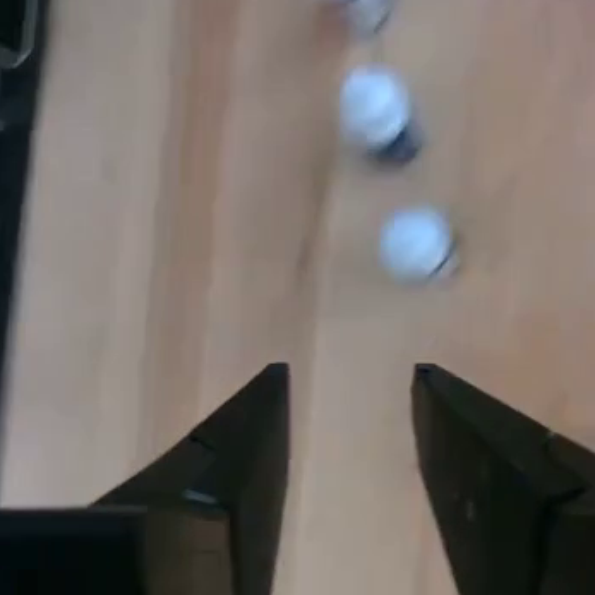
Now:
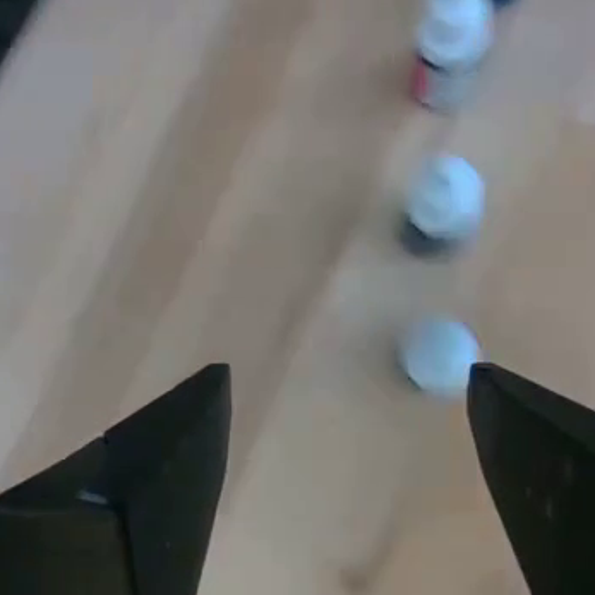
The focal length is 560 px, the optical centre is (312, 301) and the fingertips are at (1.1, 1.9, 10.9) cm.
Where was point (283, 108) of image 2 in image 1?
[242, 89]
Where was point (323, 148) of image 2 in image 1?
[284, 108]
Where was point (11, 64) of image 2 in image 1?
[37, 144]
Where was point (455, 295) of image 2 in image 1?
[432, 189]
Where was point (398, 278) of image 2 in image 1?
[380, 192]
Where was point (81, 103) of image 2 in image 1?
[95, 152]
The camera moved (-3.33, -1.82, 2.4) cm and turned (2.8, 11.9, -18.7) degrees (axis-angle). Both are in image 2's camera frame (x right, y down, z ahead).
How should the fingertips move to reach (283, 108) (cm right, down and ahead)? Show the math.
Same point in image 1: (242, 89)
Lens distortion: small
Without the rotation = (242, 89) rotated by (-2.8, -11.9, 18.7) degrees = (194, 82)
Shift in x = 194 - 283 = -89 px
Pixels from centre = 194 - 312 = -118 px
Depth = (focal length * move right - pixels from centre * move ahead) / shift = (560 * (-3.33) - (-118) * 2.4) / (-89) = (-1864.8 - (-283.2)) / (-89) = -1581.6 / (-89) = 17.8 cm
Right of the camera = (x - centre x) * depth / focal length = (283 - 312) * 17.8 / 560 = -0.9 cm
Down from the camera = (y - centre y) * depth / focal length = (108 - 301) * 17.8 / 560 = -6.1 cm
Offset = (right, down, depth) - fingertips = (-0.9, -6.1, 17.8) - (1.1, 1.9, 10.9) = (-2.0, -8.0, 6.9) cm
Between the fingers? no
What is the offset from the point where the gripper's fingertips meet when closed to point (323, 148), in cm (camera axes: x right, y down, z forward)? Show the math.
Same point in image 1: (284, 108)
Lens distortion: small
Without the rotation = (284, 108) rotated by (-2.8, -11.9, 18.7) degrees = (228, 116)
Shift in x = 228 - 323 = -95 px
Pixels from centre = 228 - 312 = -84 px
Depth = (focal length * move right - pixels from centre * move ahead) / shift = (560 * (-3.33) - (-84) * 2.4) / (-95) = (-1864.8 - (-201.6)) / (-95) = -1663.2 / (-95) = 17.5 cm
Right of the camera = (x - centre x) * depth / focal length = (323 - 312) * 17.5 / 560 = 0.3 cm
Down from the camera = (y - centre y) * depth / focal length = (148 - 301) * 17.5 / 560 = -4.8 cm
Offset = (right, down, depth) - fingertips = (0.3, -4.8, 17.5) - (1.1, 1.9, 10.9) = (-0.8, -6.7, 6.6) cm
Between the fingers? no
